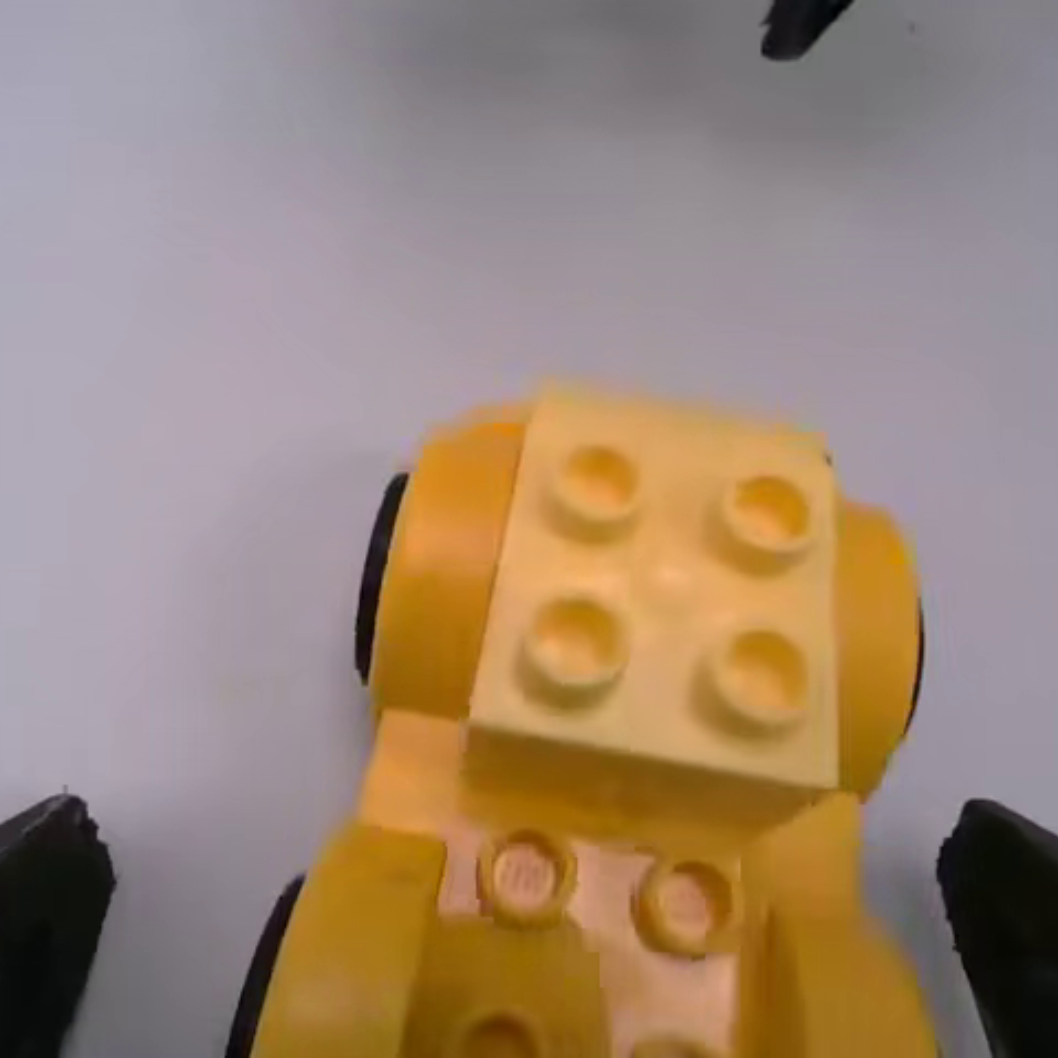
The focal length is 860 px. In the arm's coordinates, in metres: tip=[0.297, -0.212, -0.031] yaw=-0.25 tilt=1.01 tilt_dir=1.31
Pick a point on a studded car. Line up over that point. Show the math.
Studded car: at (646, 739)
Spot straight below the gripper: (517, 849)
Offset right in the image ≈ 0.009 m
Offset up in the image ≈ 0.000 m
Image right, in the arm's axes = (cos(yaw), sin(yaw)) = (cos(-0.25), sin(-0.25)) = (0.969, -0.247)
Image up, in the arm's axes = (-sin(yaw), cos(yaw)) = (0.247, 0.969)
Move = offset right * image right + offset up * image up = 0.009 * (0.969, -0.247) + 0.000 * (0.247, 0.969) = (0.009, -0.002) m
Target = tip + move = (0.297, -0.212) + (0.009, -0.002) = (0.306, -0.214) m
Distance to move = sqrt(0.009^2 + (-0.002)^2) = 0.009 m
Lined up before the move (within 0.02 m)? 0.009 < 0.02, so yes
